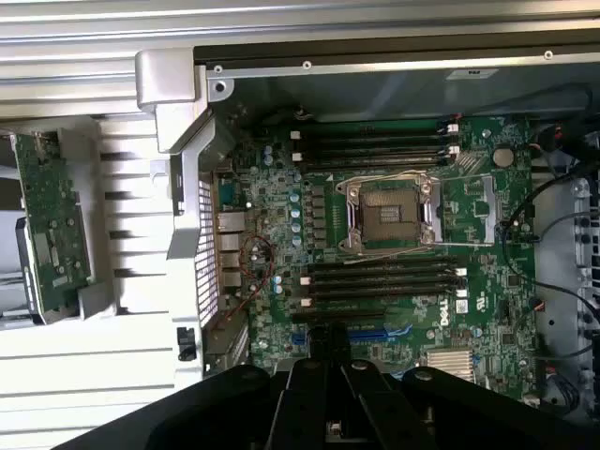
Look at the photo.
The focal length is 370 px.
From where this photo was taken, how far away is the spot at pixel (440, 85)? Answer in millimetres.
approx. 266 mm
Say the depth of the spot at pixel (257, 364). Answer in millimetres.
approx. 364 mm
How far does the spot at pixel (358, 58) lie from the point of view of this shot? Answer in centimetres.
approx. 20.7 cm
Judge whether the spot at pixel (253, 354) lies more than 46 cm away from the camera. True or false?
false
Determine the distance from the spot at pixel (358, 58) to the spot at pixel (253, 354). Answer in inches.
approx. 11.1 in
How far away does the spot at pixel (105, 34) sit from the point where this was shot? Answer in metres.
approx. 0.370 m
